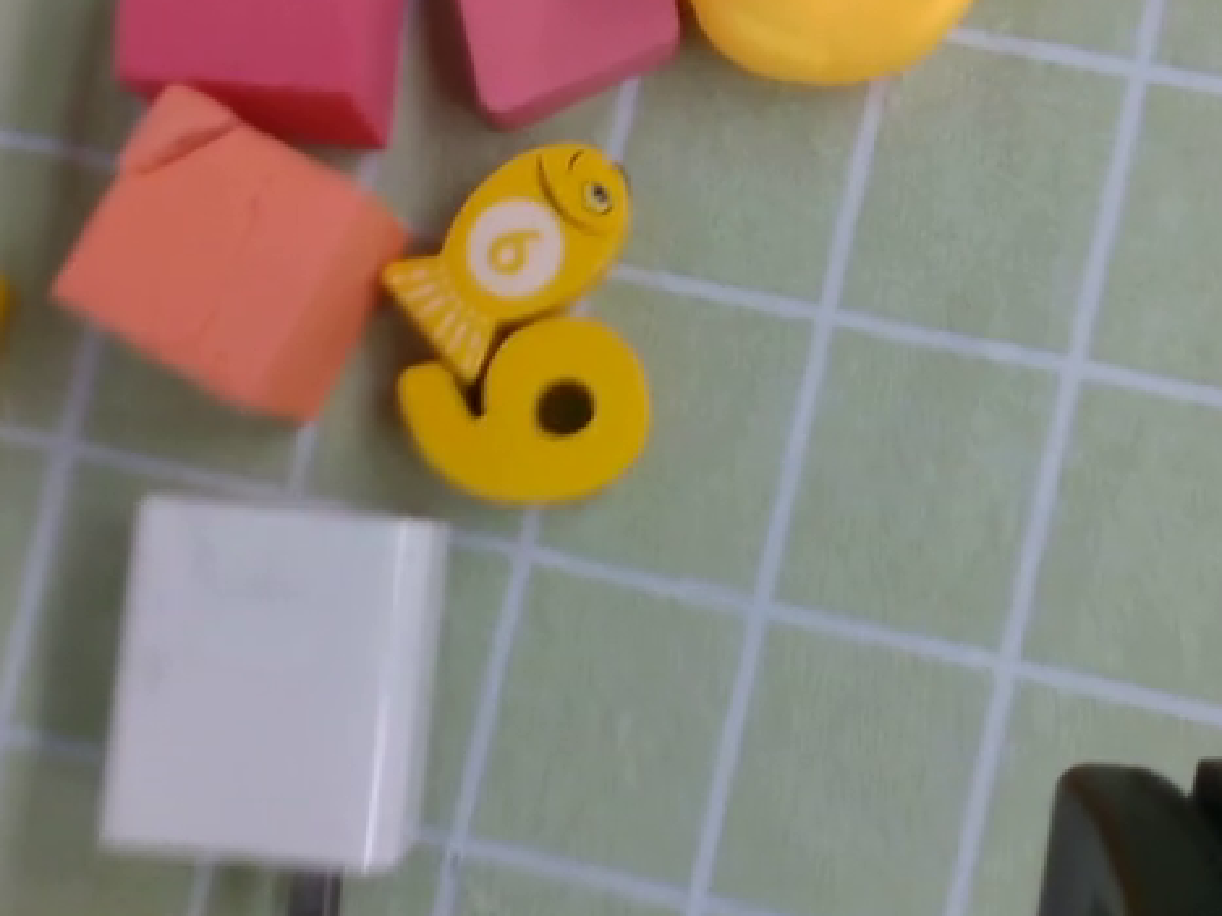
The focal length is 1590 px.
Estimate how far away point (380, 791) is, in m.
0.239
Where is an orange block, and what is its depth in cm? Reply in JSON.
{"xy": [231, 255], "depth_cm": 23.3}
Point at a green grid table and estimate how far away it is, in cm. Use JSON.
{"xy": [977, 493], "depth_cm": 26.0}
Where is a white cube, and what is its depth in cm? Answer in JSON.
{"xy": [273, 676], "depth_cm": 24.0}
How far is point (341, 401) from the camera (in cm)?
26.9
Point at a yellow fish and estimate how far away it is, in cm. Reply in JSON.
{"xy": [506, 249], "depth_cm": 25.4}
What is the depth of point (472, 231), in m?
0.254
